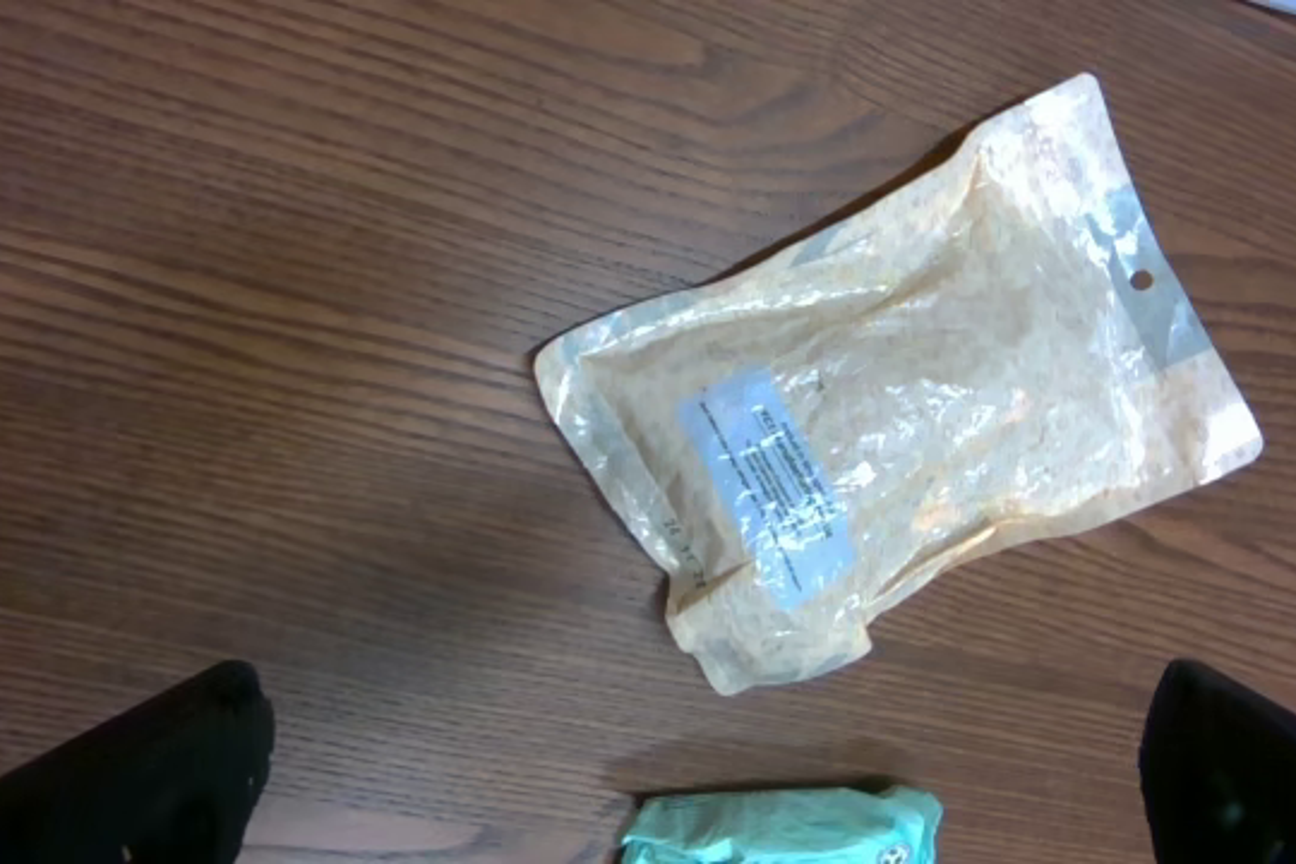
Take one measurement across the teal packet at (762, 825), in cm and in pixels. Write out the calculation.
Actual size ~ 11.3 cm
Edge pixels: (632, 825), (937, 825)
Apparent size = 937 - 632 = 305 px
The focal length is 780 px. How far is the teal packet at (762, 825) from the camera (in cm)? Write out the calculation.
Depth = focal length * actual size / apparent size = 780 * 11.3 / 305 = 28.9 cm
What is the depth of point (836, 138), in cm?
28.4
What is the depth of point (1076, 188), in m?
0.285
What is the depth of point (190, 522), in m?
0.244
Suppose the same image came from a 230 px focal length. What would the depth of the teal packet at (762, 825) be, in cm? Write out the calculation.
Depth = focal length * actual size / apparent size = 230 * 11.3 / 305 = 8.5 cm
